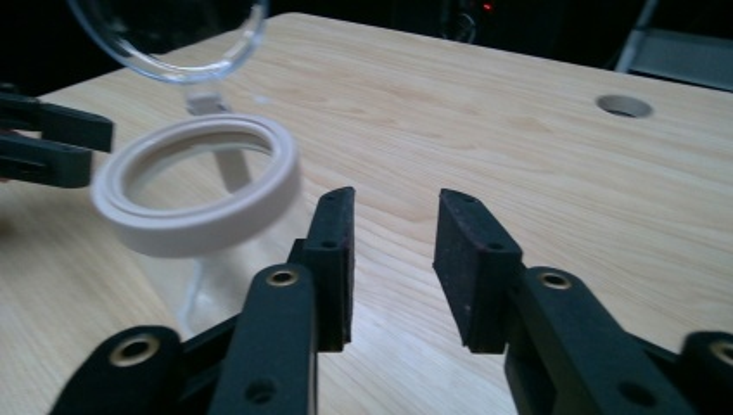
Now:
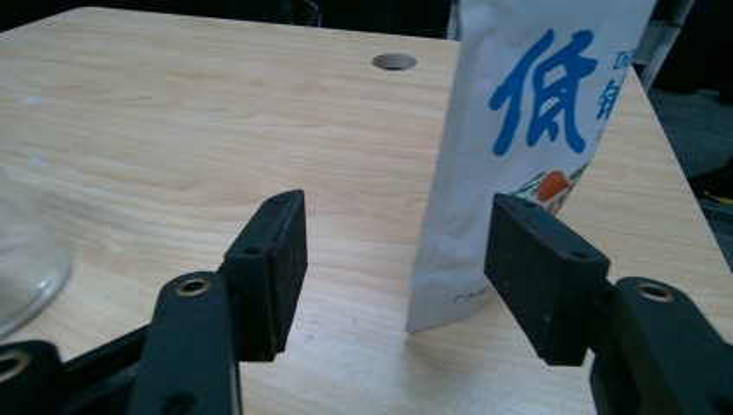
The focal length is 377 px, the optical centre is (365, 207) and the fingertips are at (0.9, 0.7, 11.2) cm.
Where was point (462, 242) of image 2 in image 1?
out of view
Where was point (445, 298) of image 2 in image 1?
out of view
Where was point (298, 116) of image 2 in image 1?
[523, 157]
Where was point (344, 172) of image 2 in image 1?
[594, 238]
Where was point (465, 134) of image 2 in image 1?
out of view
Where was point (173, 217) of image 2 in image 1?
[409, 252]
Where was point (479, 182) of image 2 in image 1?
out of view
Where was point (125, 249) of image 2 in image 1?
[368, 279]
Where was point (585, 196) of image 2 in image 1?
out of view
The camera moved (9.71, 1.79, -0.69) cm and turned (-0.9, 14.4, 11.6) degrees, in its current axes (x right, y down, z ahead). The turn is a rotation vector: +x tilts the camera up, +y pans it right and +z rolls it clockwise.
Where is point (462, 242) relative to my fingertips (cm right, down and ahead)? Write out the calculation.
Match in image 1: out of view, so can't triangulate
Depth: about 14.7 cm
Right of the camera = (x - centre x) * depth / focal length = (462 - 365) * 14.7 / 377 = 3.8 cm
Down from the camera = (y - centre y) * depth / focal length = (242 - 207) * 14.7 / 377 = 1.4 cm
From the fingertips = (right, down, depth) - fingertips = (3.8, 1.4, 14.7) - (0.9, 0.7, 11.2) = (2.9, 0.7, 3.5) cm
Is that point where the fingertips would close? no
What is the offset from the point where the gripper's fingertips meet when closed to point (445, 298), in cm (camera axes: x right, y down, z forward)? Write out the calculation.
Match in image 1: out of view, so can't triangulate
Depth: about 16.4 cm
Right of the camera = (x - centre x) * depth / focal length = (445 - 365) * 16.4 / 377 = 3.5 cm
Down from the camera = (y - centre y) * depth / focal length = (298 - 207) * 16.4 / 377 = 4.0 cm
From the fingertips = (right, down, depth) - fingertips = (3.5, 4.0, 16.4) - (0.9, 0.7, 11.2) = (2.6, 3.3, 5.2) cm
Is that point where the fingertips would close? no
